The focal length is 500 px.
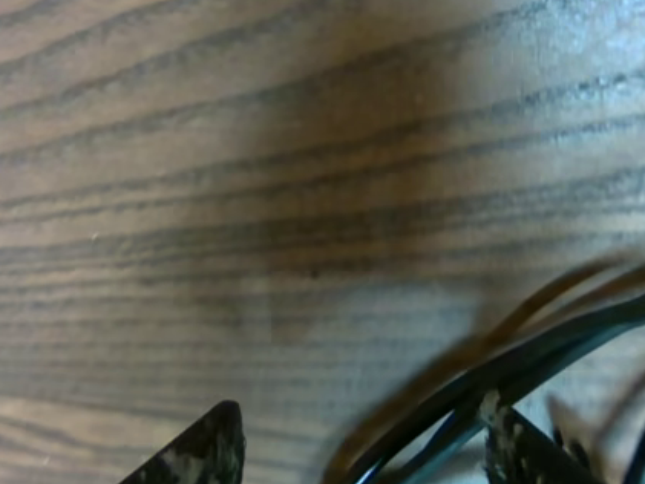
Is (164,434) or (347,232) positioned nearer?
(347,232)

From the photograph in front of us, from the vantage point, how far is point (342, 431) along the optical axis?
11.7cm

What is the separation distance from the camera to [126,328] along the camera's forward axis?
4.84 inches

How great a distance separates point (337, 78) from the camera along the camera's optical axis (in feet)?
0.306

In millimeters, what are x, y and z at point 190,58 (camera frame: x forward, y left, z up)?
(99, 25, 35)

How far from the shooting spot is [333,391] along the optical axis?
11.5 centimetres

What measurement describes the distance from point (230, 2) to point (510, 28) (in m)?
0.051

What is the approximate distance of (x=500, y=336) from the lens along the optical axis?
0.330ft

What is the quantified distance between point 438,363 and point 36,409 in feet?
0.353

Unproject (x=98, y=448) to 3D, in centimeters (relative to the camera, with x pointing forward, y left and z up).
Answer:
(13.7, 5.9, -5.5)

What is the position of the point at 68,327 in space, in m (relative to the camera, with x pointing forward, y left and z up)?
(0.127, 0.062, -0.021)

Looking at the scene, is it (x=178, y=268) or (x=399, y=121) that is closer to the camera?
(x=399, y=121)

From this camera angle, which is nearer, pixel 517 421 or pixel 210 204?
pixel 517 421

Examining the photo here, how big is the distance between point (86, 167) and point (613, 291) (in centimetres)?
11.2

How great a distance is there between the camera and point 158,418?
129 mm

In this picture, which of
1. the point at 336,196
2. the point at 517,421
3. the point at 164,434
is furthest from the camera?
the point at 164,434

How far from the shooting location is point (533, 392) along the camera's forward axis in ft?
0.337

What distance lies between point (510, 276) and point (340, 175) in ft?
0.129

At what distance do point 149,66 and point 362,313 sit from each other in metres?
0.066

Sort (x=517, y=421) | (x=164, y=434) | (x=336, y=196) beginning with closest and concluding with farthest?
(x=517, y=421), (x=336, y=196), (x=164, y=434)

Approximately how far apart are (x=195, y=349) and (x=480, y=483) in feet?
0.243

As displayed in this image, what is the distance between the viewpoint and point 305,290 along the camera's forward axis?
108 mm

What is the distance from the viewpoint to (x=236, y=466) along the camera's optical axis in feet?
0.304
